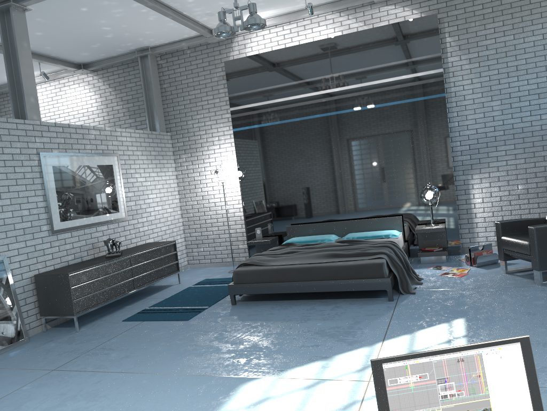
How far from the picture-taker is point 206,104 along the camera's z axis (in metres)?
8.30

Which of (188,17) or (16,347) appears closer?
(16,347)

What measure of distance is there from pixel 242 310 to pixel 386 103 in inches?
150

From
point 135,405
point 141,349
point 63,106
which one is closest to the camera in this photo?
point 135,405

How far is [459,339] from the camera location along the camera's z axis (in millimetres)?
3764

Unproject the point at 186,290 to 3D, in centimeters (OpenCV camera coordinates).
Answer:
(-124, 122, 677)

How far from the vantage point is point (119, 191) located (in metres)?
7.11

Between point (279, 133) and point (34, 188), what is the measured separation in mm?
3733

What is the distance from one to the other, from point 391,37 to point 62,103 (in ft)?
21.0

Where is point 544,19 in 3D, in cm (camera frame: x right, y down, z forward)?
(369, -253, 645)

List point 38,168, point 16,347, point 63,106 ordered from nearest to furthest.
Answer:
point 16,347 < point 38,168 < point 63,106

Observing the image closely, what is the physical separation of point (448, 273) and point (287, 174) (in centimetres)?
300

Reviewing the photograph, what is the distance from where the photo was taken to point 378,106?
716 cm

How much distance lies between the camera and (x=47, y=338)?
5248mm

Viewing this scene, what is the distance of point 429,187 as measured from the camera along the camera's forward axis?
6.79m

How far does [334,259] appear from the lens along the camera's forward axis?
551cm

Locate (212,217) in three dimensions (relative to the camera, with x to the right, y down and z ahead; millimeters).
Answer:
(-1094, 205, 8474)

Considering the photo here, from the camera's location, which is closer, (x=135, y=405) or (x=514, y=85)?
(x=135, y=405)

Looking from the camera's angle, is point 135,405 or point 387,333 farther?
point 387,333

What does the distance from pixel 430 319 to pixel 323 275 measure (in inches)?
52.2

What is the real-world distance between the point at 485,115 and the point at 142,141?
17.4ft

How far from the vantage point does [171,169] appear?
8508mm

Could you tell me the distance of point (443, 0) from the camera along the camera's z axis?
685 centimetres
